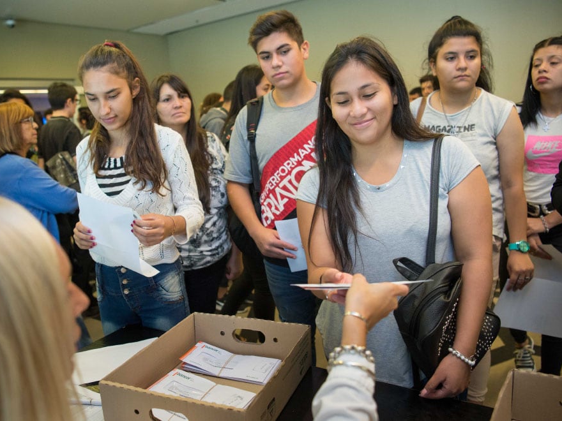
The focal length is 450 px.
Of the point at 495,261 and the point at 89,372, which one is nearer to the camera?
the point at 89,372

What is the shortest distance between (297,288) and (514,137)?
101cm

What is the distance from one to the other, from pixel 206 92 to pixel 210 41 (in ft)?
3.12

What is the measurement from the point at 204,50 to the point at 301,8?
8.00 ft

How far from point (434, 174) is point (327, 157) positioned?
1.01 ft

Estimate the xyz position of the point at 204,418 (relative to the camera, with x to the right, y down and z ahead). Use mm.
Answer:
(-145, 395, 848)

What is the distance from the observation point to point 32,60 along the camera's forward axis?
696 cm

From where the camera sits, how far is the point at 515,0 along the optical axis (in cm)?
531

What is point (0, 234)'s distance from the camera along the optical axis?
60 cm

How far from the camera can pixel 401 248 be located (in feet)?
3.88

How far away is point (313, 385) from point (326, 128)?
0.72 meters

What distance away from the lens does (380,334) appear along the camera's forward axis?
1.23 metres

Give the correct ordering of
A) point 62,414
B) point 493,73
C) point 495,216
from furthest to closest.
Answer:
1. point 493,73
2. point 495,216
3. point 62,414

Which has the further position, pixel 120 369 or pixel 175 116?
pixel 175 116

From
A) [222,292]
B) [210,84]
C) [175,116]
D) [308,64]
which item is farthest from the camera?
[210,84]

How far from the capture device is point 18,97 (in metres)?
3.73

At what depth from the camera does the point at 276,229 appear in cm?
183

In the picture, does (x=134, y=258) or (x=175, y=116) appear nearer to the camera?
(x=134, y=258)

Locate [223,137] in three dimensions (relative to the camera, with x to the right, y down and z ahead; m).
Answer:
(-0.33, -0.42, 2.59)

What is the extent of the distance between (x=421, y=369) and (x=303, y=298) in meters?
0.73

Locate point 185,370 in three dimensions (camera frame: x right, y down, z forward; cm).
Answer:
(-25, 43, 119)

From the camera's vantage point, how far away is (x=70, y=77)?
7.49 metres

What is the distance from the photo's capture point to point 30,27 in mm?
6913
